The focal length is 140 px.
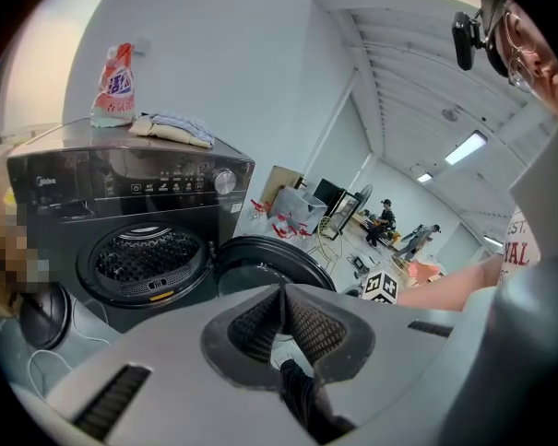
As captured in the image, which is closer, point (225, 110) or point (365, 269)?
point (225, 110)

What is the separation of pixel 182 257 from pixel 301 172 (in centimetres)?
170.8

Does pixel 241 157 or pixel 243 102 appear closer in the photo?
pixel 241 157

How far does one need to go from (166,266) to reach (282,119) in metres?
1.40

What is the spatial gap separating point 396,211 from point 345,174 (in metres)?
2.64

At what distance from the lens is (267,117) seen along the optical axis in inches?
39.19

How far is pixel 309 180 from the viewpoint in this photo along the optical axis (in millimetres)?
2347

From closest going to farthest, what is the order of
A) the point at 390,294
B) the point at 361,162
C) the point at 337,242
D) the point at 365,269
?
the point at 390,294 → the point at 365,269 → the point at 337,242 → the point at 361,162

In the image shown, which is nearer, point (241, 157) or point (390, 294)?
point (390, 294)

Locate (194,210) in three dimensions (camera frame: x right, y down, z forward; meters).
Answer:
(-0.216, -0.030, 0.322)

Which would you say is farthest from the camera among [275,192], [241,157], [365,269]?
[365,269]

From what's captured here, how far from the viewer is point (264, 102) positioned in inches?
34.94

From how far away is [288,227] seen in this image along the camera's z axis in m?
1.06

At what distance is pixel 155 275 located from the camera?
1.412ft

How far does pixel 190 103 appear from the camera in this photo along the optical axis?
59.2 centimetres

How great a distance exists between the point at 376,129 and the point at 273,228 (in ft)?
12.05

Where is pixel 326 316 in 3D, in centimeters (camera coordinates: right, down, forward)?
(2.5, 5.1, 6.6)

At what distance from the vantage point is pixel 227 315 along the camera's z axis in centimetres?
6.6

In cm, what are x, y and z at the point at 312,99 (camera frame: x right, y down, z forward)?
(34.6, -128.6, 113.1)

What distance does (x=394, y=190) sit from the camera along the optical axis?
404.2 centimetres

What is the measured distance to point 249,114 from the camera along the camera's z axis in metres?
0.89

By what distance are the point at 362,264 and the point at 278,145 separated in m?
2.40

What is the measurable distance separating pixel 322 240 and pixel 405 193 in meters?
4.02
